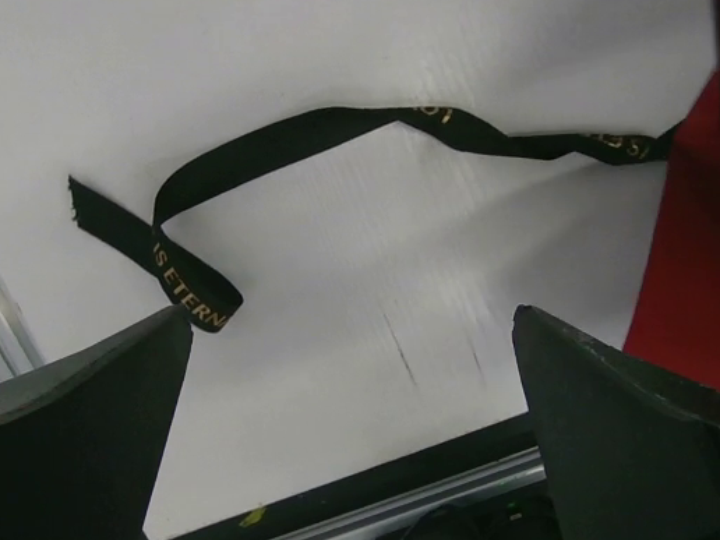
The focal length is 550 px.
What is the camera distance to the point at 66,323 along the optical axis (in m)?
0.34

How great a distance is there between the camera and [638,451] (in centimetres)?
8.4

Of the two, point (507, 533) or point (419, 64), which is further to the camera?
point (507, 533)

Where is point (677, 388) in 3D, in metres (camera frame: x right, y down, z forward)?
(0.051, 0.019, 0.089)

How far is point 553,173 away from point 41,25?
29.5cm

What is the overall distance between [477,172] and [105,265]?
226mm

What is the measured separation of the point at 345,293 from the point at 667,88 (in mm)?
213

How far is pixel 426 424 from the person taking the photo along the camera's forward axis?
34.9 cm

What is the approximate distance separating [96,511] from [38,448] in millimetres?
24

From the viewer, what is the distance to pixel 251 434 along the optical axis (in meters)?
0.35

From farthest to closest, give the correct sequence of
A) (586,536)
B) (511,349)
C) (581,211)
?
(511,349) → (581,211) → (586,536)

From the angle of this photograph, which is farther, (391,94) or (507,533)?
(507,533)

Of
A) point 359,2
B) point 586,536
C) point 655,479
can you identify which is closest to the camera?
point 655,479

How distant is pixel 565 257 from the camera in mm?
320

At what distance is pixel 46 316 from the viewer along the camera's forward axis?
33.5 centimetres

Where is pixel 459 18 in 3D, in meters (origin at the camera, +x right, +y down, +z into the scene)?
(0.053, -0.134, 0.288)

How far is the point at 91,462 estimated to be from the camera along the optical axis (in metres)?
0.10

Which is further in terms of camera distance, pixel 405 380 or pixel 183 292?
pixel 405 380

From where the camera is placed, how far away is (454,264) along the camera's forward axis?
12.67 inches

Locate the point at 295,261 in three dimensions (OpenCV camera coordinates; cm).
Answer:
(-3.8, -0.5, 32.3)

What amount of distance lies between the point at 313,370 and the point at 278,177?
0.12m

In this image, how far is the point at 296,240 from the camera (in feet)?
1.05

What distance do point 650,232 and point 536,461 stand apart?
0.16m
